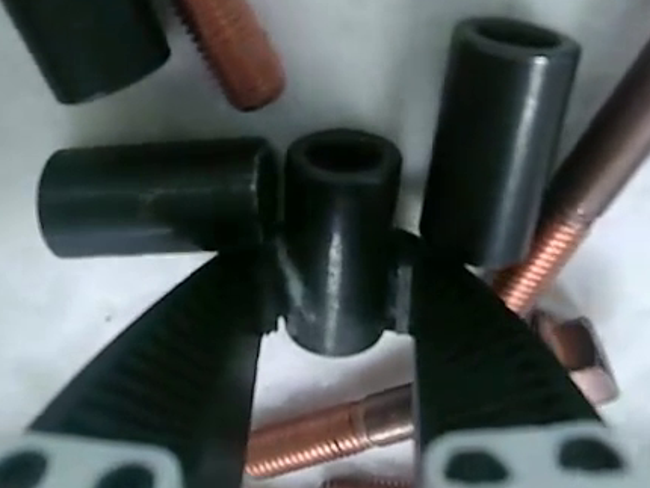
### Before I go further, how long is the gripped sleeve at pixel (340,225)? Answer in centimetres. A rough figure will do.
4 centimeters.

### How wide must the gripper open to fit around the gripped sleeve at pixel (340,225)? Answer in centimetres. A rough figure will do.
2 centimeters.

